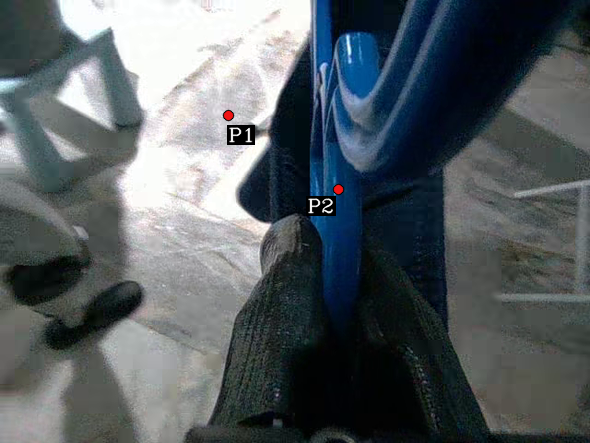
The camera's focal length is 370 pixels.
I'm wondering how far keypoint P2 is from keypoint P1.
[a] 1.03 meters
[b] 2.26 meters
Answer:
[a] 1.03 meters
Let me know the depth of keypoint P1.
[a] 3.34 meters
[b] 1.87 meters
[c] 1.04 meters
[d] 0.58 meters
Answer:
[c] 1.04 meters
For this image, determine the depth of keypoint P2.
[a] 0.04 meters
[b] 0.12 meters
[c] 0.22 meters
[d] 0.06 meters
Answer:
[d] 0.06 meters
